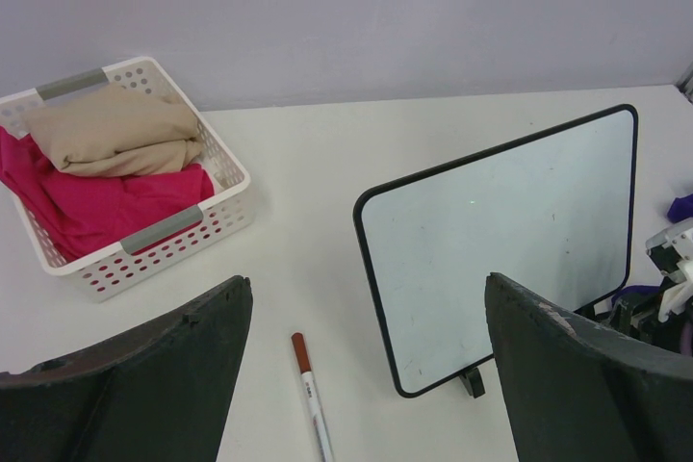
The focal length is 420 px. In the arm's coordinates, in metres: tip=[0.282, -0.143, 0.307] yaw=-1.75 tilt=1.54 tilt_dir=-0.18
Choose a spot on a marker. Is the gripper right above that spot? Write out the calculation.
Marker: at (316, 411)
Going straight down, the gripper lands at: (347, 446)
Error right in the image ≈ -0.031 m
Error up in the image ≈ 0.029 m
Image right, in the arm's axes = (cos(yaw), sin(yaw)) = (cos(-1.75), sin(-1.75)) = (-0.178, -0.984)
Image up, in the arm's axes = (-sin(yaw), cos(yaw)) = (0.984, -0.178)
Move = error right · image right + error up · image up = -0.031 · (-0.178, -0.984) + 0.029 · (0.984, -0.178) = (0.034, 0.025) m
New position = tip + move = (0.282, -0.143) + (0.034, 0.025) = (0.316, -0.118) m
Distance to move = √(0.034² + 0.025²) = 0.042 m
Lined up (within 0.02 m)? 0.042 ≥ 0.02, so no
